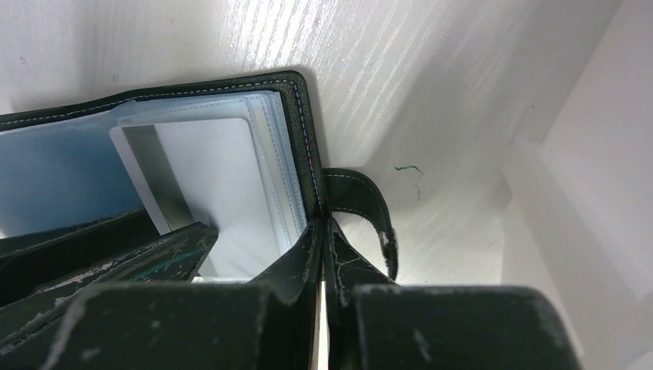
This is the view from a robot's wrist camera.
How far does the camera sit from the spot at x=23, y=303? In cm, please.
about 9.9 cm
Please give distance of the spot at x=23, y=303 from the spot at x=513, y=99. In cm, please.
about 16.5 cm
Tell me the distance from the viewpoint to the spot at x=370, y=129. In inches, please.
about 4.9 in
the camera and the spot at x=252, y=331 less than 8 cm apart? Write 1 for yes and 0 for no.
1
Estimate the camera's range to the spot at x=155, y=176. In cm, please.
about 14.2 cm
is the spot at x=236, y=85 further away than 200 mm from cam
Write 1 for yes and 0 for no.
0
